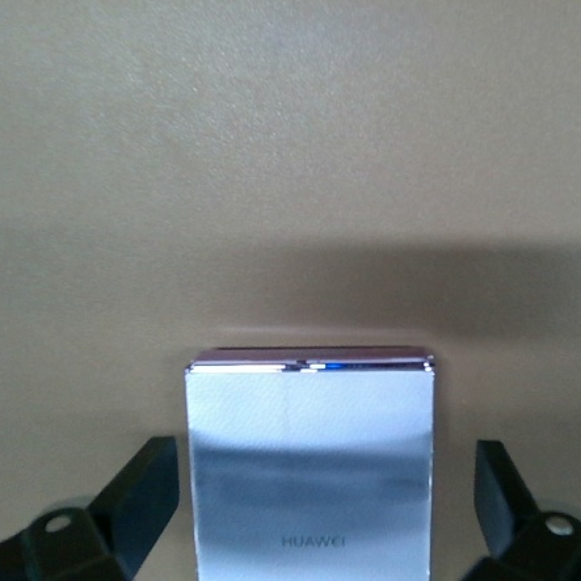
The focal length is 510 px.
- In which direction and by how much should the end effector translate sideways to align with the phone at x=310, y=464? I need it in mm.
- 6 mm left
- Find the distance between the phone at x=310, y=464 and the camera. I need it in mm.
- approx. 153 mm
